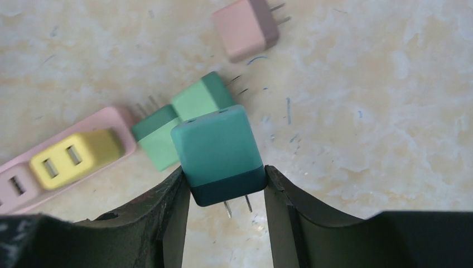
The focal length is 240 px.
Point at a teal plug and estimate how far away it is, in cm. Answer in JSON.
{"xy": [212, 138], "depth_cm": 11.9}
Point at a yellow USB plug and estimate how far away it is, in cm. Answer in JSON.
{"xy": [73, 158], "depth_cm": 15.6}
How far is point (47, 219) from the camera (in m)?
0.04
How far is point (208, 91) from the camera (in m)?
0.20
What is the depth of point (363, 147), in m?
0.22
